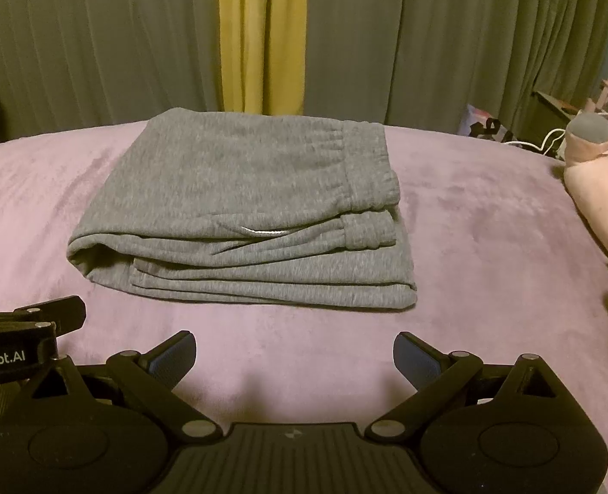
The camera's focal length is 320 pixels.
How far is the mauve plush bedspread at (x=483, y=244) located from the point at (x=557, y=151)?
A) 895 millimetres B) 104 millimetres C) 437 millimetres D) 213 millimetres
A)

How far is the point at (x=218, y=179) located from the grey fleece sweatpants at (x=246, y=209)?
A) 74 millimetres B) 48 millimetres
A)

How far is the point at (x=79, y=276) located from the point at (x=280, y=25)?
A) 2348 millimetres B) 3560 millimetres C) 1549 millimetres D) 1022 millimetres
D)

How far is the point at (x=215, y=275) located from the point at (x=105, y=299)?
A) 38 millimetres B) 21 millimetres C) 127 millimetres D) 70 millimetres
C)

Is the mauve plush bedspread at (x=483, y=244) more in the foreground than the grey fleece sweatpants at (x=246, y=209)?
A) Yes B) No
B)

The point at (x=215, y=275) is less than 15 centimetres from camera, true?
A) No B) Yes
A)

